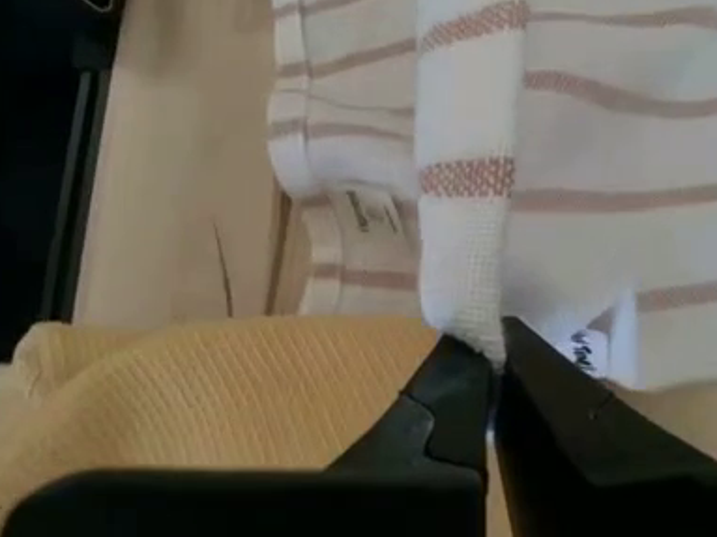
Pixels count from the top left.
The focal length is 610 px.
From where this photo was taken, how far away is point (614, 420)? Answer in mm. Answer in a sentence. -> It's 65 mm away.
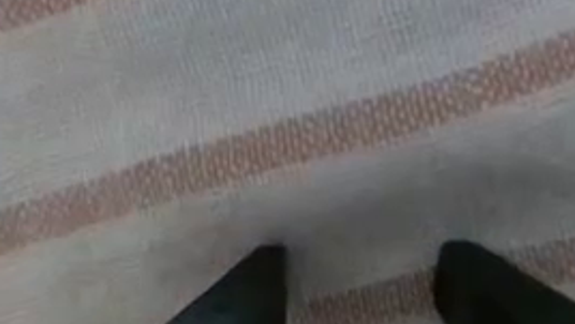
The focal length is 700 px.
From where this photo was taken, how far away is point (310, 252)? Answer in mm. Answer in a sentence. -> It's 105 mm away.
